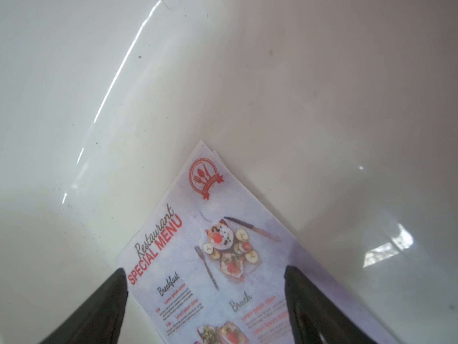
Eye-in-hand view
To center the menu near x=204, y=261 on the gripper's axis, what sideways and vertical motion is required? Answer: left: 0.3 cm / down: 2.1 cm
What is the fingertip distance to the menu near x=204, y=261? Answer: 3.4 cm
